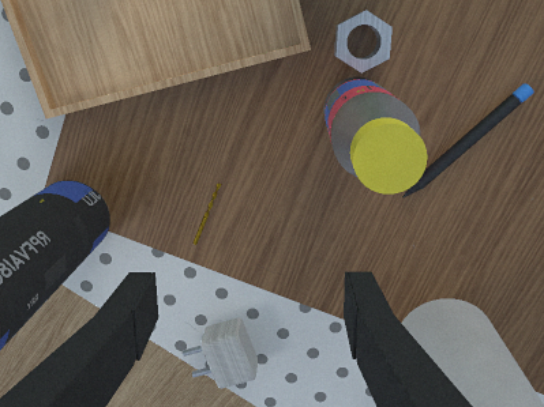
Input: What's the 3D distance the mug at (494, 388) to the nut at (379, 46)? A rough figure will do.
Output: 201 mm or so.
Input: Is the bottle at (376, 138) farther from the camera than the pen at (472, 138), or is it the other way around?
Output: The pen is the more distant one.
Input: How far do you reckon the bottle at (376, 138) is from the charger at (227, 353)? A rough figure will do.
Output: Looks like 219 mm.
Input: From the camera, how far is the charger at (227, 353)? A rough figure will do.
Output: Roughly 348 mm from the viewpoint.
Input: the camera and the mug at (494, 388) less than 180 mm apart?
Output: Nope.
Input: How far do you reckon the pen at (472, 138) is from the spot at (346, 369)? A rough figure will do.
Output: Approximately 197 mm.
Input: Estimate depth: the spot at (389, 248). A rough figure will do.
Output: Depth: 337 mm.
